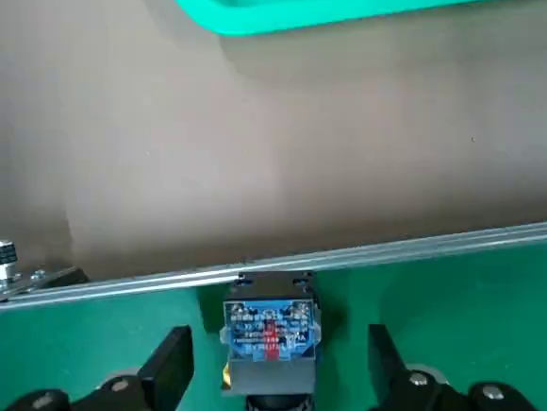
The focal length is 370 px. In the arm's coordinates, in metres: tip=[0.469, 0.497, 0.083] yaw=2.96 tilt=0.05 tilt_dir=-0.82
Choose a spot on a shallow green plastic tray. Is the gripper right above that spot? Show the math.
Shallow green plastic tray: pixel (306, 7)
Spot straight below the gripper: (283, 332)
Offset right in the picture ≈ 0.011 m
Offset up in the picture ≈ 0.152 m
Picture right, in the arm's axes = (cos(yaw), sin(yaw)) = (cos(2.96), sin(2.96)) = (-0.984, 0.181)
Picture up, in the arm's axes = (-sin(yaw), cos(yaw)) = (-0.181, -0.984)
Move = offset right × picture right + offset up × picture up = 0.011 × (-0.984, 0.181) + 0.152 × (-0.181, -0.984) = (-0.038, -0.148) m
New position = tip + move = (0.469, 0.497) + (-0.038, -0.148) = (0.431, 0.349) m
Length of the move = √((-0.038)² + (-0.148)²) = 0.153 m
Lined up (within 0.02 m)? 0.153 ≥ 0.02, so no
